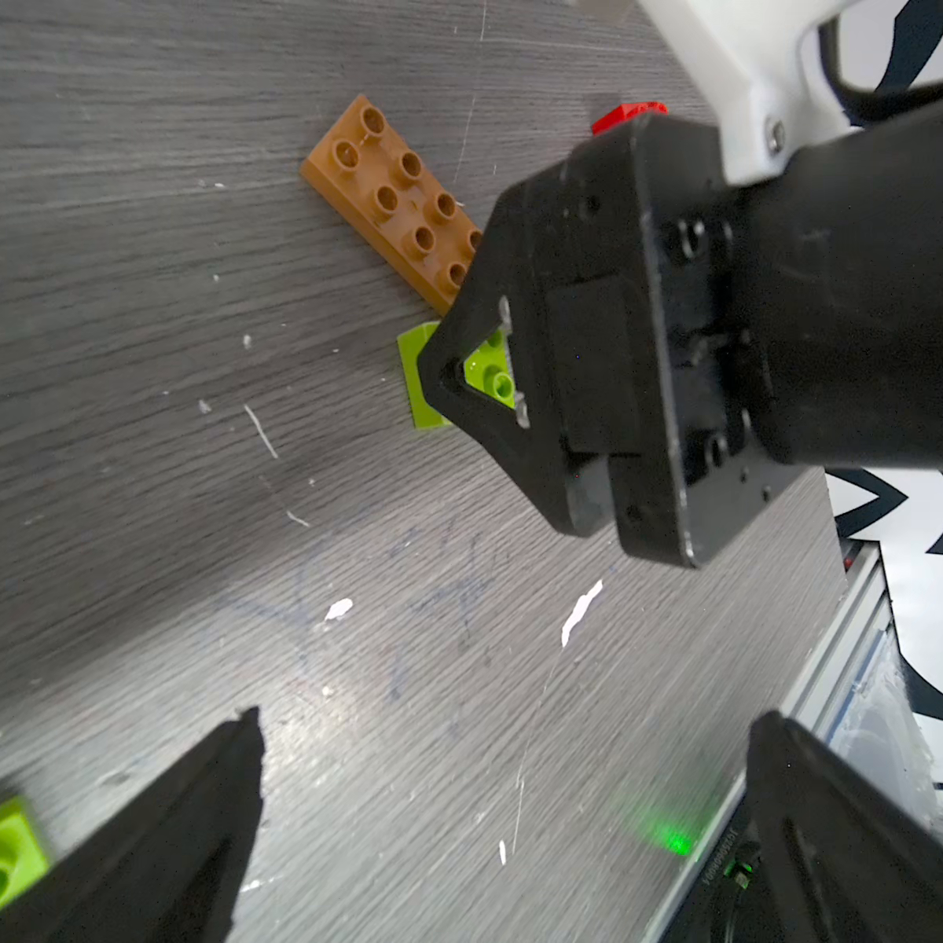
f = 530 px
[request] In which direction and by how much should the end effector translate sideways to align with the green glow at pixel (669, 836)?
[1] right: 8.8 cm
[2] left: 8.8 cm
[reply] [1]
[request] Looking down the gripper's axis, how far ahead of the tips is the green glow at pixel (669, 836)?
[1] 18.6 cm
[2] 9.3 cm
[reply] [2]
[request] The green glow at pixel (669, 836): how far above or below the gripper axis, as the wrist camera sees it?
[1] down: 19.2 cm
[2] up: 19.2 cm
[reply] [1]
